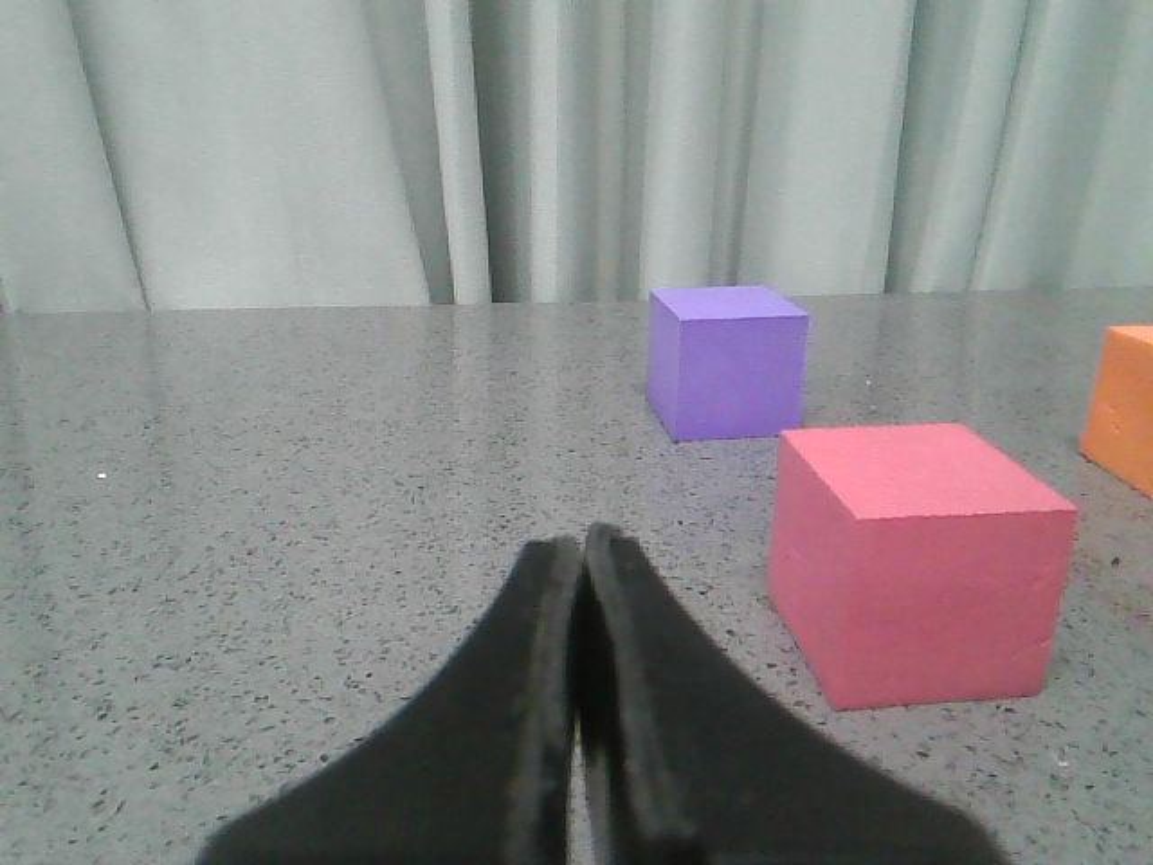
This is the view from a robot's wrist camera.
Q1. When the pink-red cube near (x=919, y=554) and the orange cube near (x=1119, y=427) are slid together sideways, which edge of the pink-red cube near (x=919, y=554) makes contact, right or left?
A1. right

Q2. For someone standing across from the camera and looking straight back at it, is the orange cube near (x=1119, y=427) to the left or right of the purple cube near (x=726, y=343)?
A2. left

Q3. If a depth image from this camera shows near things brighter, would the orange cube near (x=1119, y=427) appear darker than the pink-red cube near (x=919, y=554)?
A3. yes

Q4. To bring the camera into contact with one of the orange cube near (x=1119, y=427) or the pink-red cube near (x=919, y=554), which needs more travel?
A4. the orange cube

